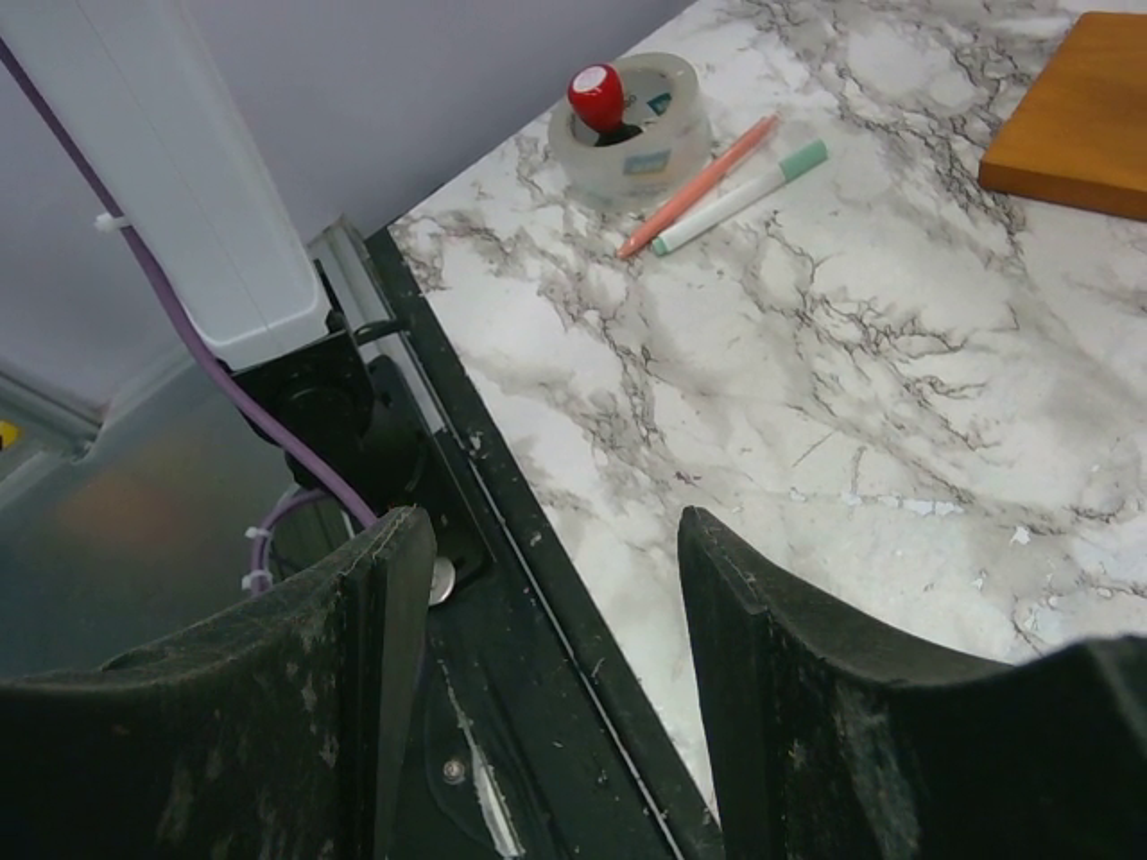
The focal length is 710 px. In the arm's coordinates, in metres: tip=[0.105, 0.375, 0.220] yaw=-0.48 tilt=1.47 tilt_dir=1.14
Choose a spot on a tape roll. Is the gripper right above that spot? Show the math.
Tape roll: at (631, 174)
Where the gripper would land: (743, 718)
Gap right in the picture ≈ -0.021 m
Gap up in the picture ≈ 0.339 m
Picture right, in the arm's axes = (cos(yaw), sin(yaw)) = (cos(-0.48), sin(-0.48)) = (0.887, -0.462)
Picture up, in the arm's axes = (-sin(yaw), cos(yaw)) = (0.462, 0.887)
Move = gap right × picture right + gap up × picture up = -0.021 × (0.887, -0.462) + 0.339 × (0.462, 0.887) = (0.138, 0.310) m
New position = tip + move = (0.105, 0.375) + (0.138, 0.310) = (0.243, 0.685) m
Length of the move = √(0.138² + 0.310²) = 0.339 m
Lined up (within 0.02 m)? 0.339 ≥ 0.02, so no
